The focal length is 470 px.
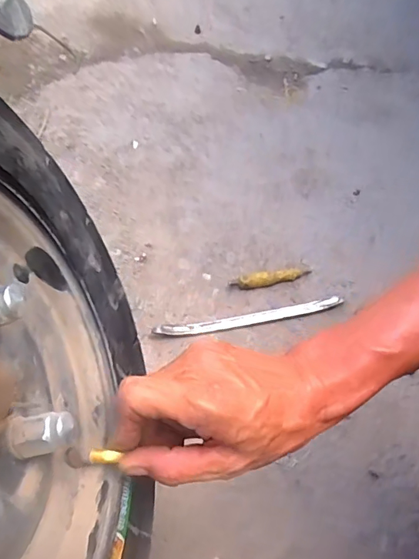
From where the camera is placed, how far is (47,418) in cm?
24.3

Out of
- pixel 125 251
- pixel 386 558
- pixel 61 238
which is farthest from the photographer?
pixel 125 251

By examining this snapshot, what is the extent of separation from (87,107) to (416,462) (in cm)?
90.2

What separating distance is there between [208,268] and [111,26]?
31.06 inches

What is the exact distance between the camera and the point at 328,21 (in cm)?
127.4

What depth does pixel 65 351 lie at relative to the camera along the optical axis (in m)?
0.305

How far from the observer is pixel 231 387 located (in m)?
0.262

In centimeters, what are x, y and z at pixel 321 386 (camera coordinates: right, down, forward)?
(7.5, 7.1, 29.4)

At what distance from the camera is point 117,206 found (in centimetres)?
83.6

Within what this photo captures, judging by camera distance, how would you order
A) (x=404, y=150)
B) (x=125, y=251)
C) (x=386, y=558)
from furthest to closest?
(x=404, y=150)
(x=125, y=251)
(x=386, y=558)

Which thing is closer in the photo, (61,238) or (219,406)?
(219,406)

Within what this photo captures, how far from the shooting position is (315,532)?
19.75 inches

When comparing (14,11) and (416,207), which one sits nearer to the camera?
(14,11)

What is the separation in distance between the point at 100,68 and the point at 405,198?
731mm

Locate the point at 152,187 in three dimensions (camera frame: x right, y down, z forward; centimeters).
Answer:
(-9.6, -15.8, 86.8)

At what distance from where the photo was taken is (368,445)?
21.87 inches

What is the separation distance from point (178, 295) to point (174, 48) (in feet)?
2.523

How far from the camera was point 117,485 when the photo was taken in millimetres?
278

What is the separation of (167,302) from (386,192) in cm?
45.5

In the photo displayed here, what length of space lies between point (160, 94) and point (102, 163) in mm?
236

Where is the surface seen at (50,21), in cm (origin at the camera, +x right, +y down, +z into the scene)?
(-37.6, -61.4, 122.8)

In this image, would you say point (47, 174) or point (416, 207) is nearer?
point (47, 174)

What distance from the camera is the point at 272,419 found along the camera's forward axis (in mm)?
271
